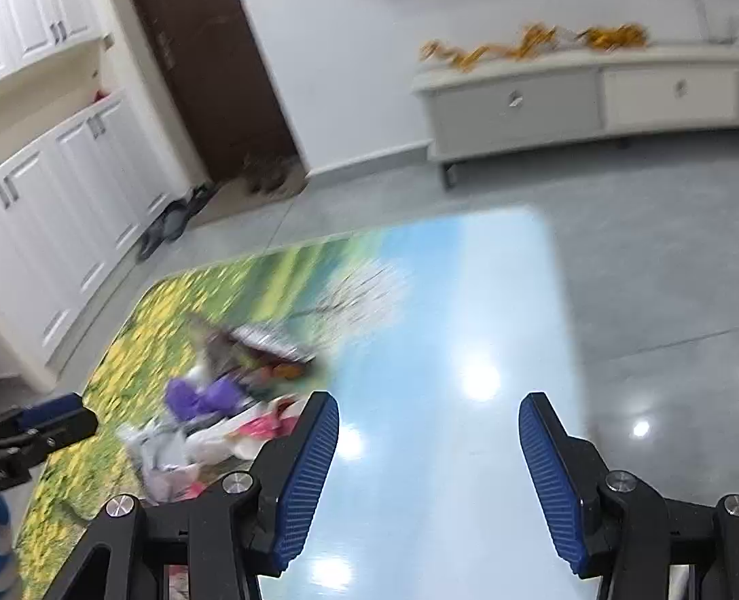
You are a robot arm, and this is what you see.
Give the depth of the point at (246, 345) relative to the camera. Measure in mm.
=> Approximately 352 mm.
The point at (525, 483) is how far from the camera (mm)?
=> Roughly 215 mm.
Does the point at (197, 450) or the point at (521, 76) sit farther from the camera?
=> Probably the point at (521, 76).
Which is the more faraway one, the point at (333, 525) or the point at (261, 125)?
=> It's the point at (261, 125).
